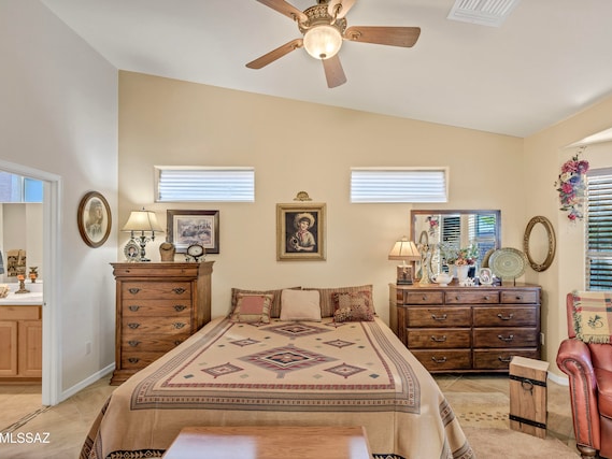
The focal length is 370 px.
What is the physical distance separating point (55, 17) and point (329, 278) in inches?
147

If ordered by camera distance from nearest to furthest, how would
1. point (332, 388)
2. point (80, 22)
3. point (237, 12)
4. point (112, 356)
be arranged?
point (332, 388) < point (237, 12) < point (80, 22) < point (112, 356)

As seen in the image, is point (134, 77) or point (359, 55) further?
point (134, 77)

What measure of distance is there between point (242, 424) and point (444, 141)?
379cm

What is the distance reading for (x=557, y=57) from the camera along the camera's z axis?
2754mm

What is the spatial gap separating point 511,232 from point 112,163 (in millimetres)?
4765

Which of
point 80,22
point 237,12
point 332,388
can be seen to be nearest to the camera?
point 332,388

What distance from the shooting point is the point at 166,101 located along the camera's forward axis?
4.34 m

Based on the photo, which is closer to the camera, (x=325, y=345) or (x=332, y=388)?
(x=332, y=388)

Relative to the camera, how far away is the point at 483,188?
14.5ft

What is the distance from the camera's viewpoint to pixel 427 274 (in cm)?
426

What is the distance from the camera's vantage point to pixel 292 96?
4291 mm

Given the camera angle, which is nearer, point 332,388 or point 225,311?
point 332,388

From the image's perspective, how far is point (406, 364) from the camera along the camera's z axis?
7.92ft

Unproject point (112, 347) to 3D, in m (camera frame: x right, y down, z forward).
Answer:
(-2.24, 1.37, 4.20)

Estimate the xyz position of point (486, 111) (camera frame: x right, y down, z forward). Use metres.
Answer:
(1.88, -1.23, 3.85)

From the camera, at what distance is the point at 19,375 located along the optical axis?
3.59 meters

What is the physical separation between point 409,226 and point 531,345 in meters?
1.77

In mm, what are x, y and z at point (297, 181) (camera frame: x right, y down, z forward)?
(-104, -576, 4358)

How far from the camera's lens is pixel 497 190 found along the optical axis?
14.5 feet

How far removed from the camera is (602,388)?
2397 mm

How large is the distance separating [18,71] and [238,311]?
9.25ft

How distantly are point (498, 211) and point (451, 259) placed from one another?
84 centimetres
